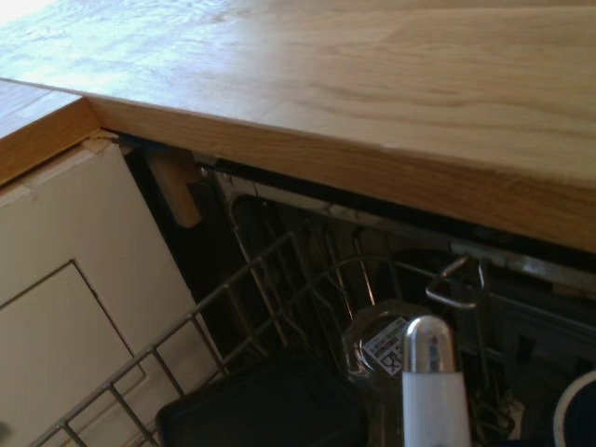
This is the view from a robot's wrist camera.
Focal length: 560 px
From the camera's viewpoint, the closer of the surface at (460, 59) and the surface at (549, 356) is the surface at (460, 59).
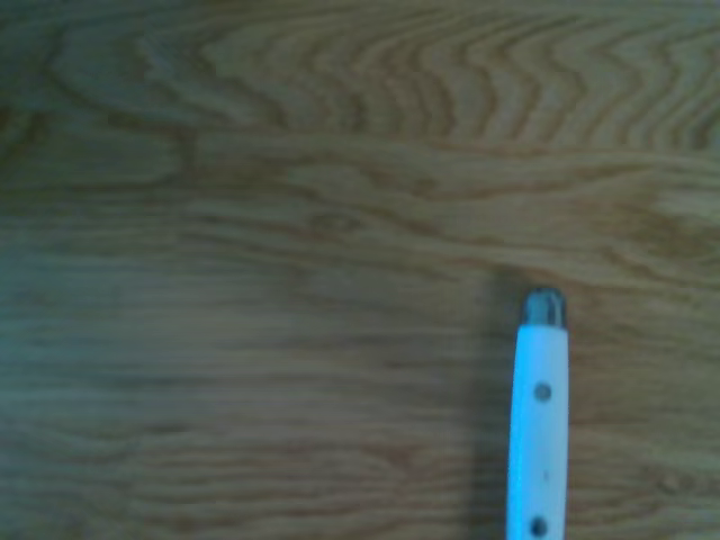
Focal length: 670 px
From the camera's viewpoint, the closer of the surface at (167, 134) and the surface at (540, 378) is the surface at (540, 378).
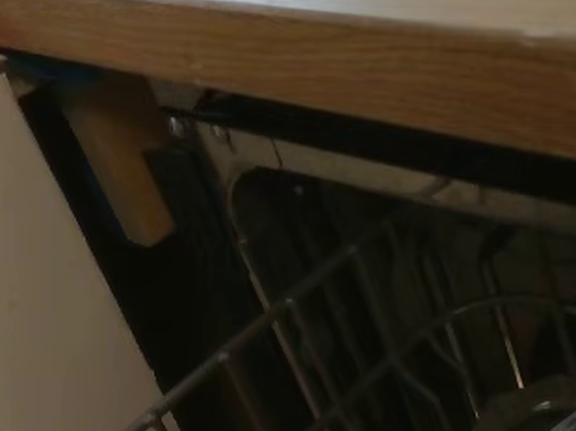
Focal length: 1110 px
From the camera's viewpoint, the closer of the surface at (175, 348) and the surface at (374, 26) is the surface at (374, 26).
